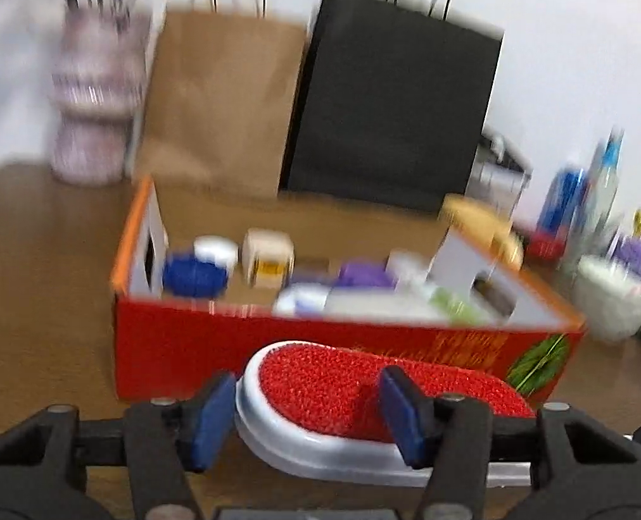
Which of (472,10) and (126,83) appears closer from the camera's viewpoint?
(126,83)

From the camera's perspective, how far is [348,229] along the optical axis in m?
0.486

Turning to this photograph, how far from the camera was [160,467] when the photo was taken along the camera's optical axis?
0.237 ft

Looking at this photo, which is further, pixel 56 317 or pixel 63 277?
pixel 63 277

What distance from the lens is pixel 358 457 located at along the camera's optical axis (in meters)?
0.136

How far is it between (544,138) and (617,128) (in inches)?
7.51

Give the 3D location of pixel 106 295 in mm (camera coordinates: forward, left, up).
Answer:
(342, 166, -28)

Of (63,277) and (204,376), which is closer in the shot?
(204,376)

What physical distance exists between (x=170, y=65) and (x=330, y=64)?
22.3cm

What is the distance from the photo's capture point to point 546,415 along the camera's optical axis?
9.1 centimetres

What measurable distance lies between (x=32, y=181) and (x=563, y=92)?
0.872 metres

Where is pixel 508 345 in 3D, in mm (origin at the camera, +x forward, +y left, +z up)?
(298, -127, -58)

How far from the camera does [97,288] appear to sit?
0.349m

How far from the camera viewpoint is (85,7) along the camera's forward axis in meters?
0.478

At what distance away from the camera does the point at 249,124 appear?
619 millimetres

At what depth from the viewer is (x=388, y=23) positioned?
1.854 feet

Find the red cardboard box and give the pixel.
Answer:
[249, 341]

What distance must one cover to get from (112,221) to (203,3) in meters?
0.363
